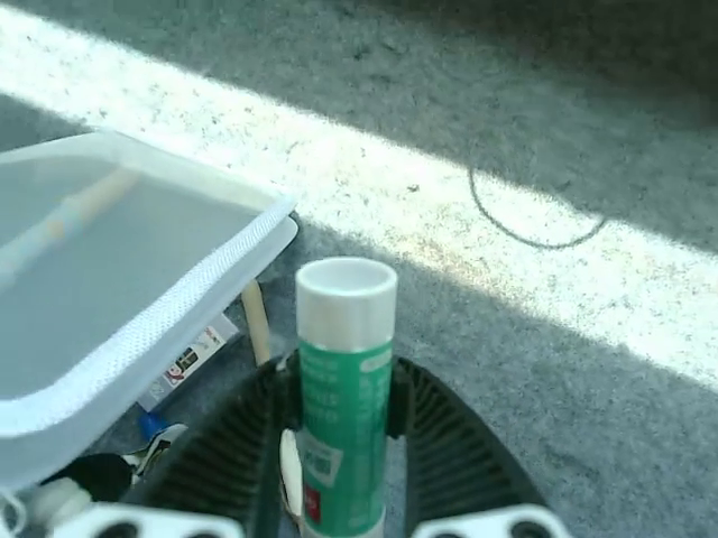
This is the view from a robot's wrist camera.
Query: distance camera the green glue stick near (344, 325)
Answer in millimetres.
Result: 103 mm.
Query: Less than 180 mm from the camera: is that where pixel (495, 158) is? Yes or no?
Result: No.
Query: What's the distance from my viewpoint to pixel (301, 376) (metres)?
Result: 0.114 m.
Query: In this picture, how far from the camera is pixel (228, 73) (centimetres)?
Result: 31.0 cm.
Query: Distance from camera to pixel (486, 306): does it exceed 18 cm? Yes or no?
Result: Yes.
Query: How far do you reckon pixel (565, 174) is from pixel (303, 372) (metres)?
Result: 0.247 m.
